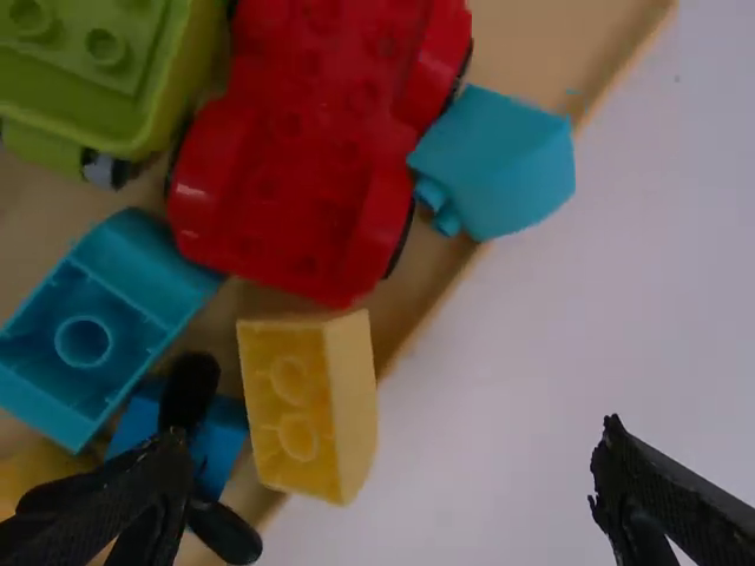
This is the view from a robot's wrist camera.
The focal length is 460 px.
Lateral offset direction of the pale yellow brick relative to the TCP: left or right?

left

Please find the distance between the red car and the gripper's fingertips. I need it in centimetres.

7.3 cm

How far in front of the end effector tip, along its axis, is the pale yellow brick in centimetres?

2.3 cm

